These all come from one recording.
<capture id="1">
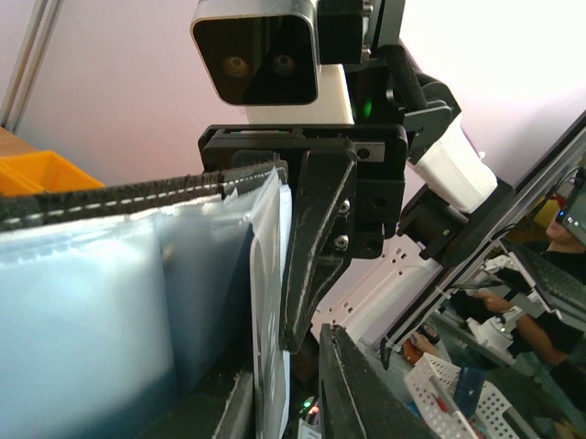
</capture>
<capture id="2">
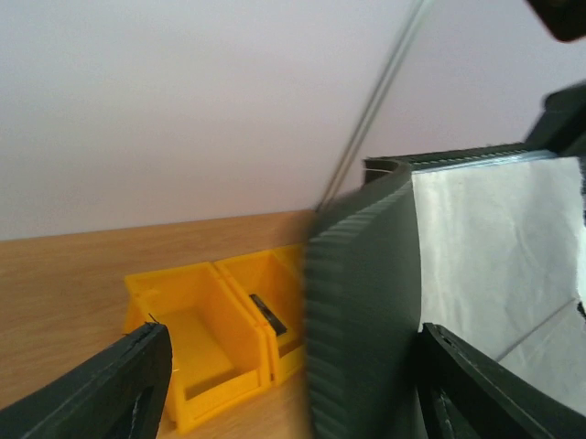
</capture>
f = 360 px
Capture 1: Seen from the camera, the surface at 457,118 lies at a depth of 299 millimeters.
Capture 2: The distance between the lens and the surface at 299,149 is 812 millimeters.
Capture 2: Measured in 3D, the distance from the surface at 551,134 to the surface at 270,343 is 374 millimeters.
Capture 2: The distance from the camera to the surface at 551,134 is 130 millimeters.
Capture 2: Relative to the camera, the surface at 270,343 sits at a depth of 433 millimeters.
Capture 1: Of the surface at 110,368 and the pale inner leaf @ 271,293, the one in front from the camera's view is the surface at 110,368.
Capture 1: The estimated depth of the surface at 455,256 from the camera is 453 millimeters.
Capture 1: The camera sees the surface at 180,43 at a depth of 717 millimeters.
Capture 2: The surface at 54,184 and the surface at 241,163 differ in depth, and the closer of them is the surface at 54,184.
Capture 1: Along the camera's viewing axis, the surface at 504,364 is 1289 millimeters out.
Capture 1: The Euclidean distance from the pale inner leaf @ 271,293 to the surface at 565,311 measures 734 millimeters.
